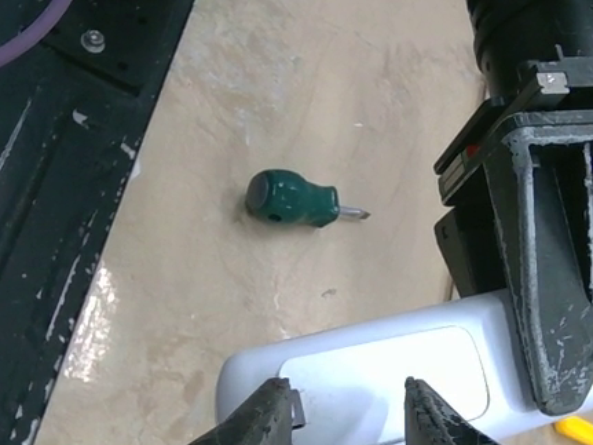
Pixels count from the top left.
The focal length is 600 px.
[INFO] the stubby green-handled screwdriver at (288,199) side relative to gripper (left/right): left
[INFO] fingertip plane to the stubby green-handled screwdriver at (288,199) (centimetres): 21
